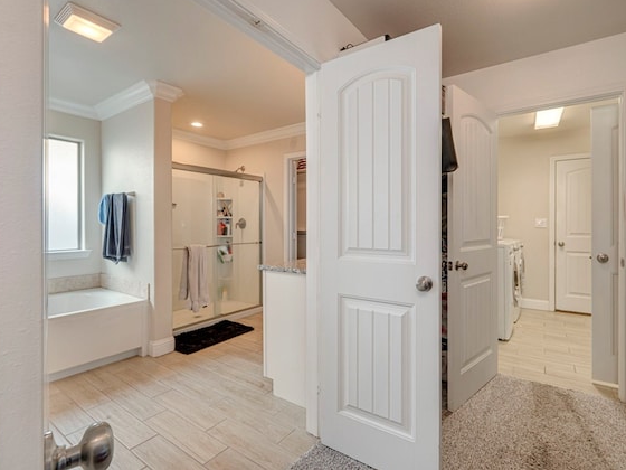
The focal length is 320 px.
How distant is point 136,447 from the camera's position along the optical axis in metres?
1.76

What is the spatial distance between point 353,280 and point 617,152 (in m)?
2.37

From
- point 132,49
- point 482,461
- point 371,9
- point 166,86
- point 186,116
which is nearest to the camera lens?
point 482,461

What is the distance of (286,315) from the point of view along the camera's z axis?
7.08 ft

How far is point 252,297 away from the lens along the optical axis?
446 cm

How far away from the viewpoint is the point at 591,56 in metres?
2.11

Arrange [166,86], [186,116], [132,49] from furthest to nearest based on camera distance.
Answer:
[186,116] > [166,86] > [132,49]

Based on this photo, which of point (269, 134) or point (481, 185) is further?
point (269, 134)

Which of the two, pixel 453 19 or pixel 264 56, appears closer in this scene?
pixel 453 19

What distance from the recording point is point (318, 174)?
173 cm

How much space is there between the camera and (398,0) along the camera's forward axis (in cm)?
177

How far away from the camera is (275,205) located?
4.51m

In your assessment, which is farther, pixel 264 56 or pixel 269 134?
pixel 269 134

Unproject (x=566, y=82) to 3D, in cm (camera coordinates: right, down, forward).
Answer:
(181, -109, 220)

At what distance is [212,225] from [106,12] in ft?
7.99

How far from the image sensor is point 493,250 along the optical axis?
229 cm

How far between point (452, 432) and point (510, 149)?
4164 mm

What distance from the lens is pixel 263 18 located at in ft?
4.62

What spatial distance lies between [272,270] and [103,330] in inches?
65.1

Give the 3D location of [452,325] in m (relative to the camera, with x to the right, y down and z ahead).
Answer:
(0.89, 0.57, 1.98)

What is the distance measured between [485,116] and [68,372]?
3.74m

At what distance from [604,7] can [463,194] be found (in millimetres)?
1297

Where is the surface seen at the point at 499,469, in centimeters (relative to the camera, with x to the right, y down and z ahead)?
(90, 113, 150)
